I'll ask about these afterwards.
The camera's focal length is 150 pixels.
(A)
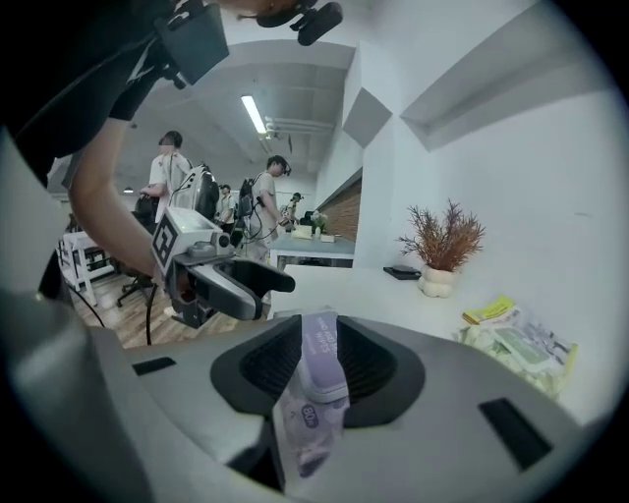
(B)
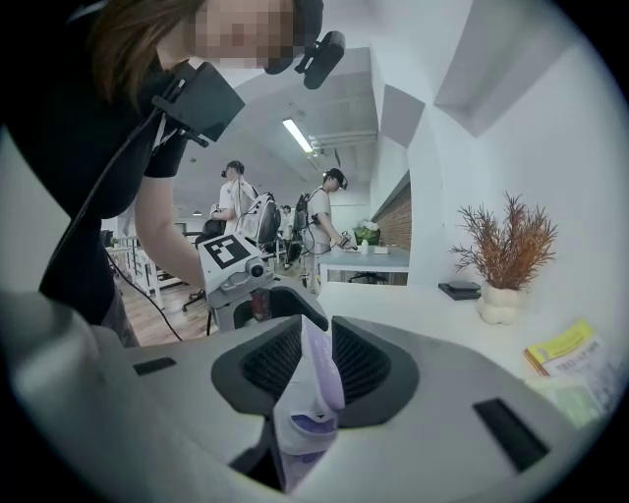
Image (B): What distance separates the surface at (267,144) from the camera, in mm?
3191 millimetres
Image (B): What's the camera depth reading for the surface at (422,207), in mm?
628 millimetres
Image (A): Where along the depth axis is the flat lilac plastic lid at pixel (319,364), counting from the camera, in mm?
97 millimetres
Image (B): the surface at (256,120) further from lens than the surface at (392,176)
yes
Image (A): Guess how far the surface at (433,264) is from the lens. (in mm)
344 millimetres
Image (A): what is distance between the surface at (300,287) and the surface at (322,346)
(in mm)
304 millimetres
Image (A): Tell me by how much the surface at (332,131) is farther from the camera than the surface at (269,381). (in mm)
2541 millimetres
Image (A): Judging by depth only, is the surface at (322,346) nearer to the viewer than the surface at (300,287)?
yes
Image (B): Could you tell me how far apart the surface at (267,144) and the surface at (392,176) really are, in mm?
3208 millimetres
